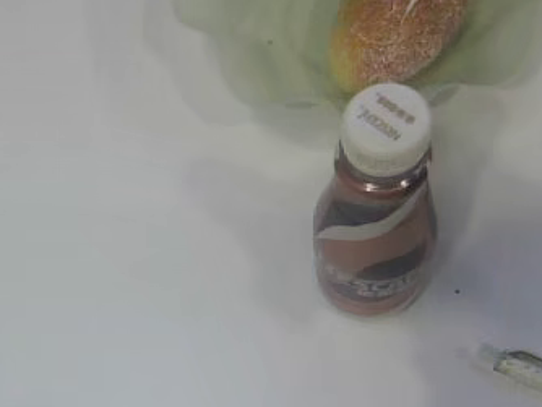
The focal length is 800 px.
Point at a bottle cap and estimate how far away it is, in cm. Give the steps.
Position in the image: (385, 130)
Endpoints: (386, 85), (386, 175)
Span in the image = 175 - 85 = 90 px
Actual span ≈ 3.3 cm
Distance = focal length * actual span / span in the image = 800 * 3.3 / 90 = 29.3 cm
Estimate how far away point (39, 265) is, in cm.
48.1
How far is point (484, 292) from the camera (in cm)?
42.7
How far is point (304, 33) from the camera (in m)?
0.501
